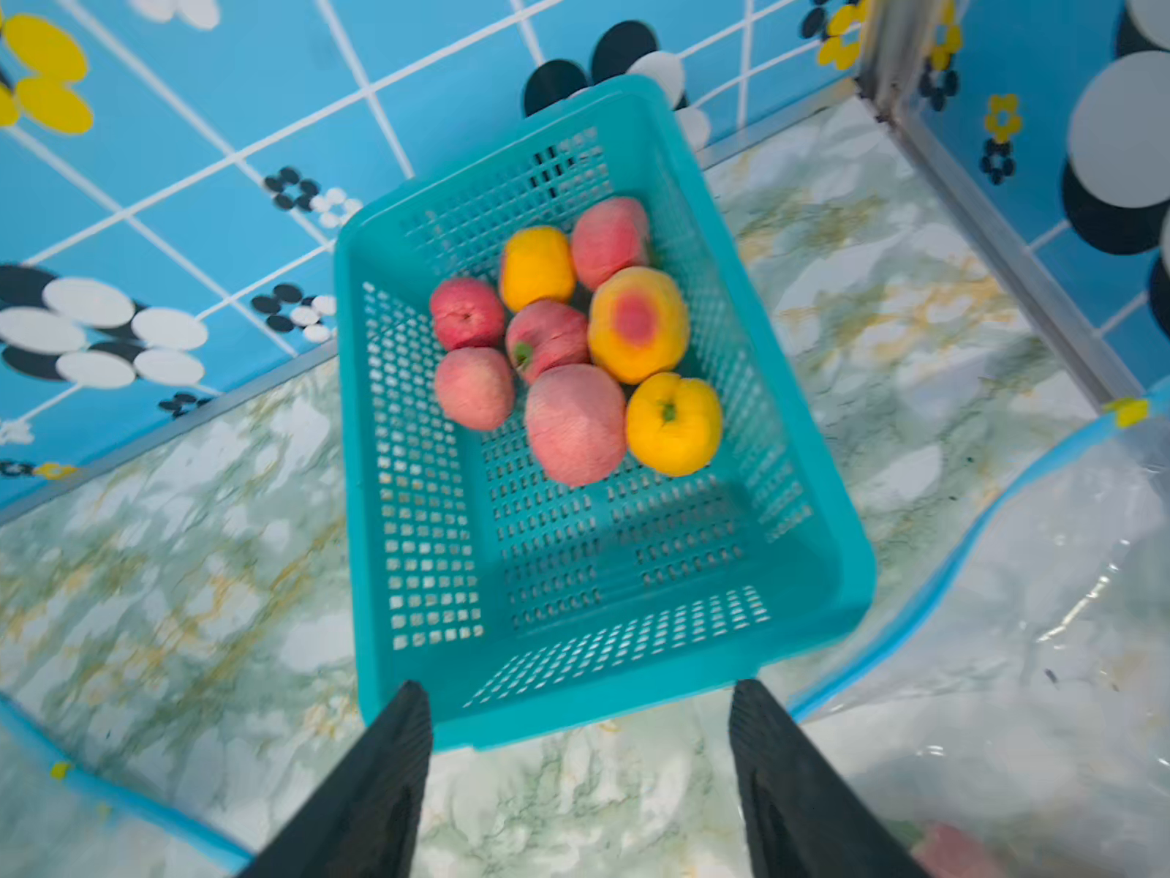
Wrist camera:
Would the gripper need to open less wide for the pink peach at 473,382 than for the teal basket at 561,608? yes
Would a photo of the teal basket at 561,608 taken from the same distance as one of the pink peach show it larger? yes
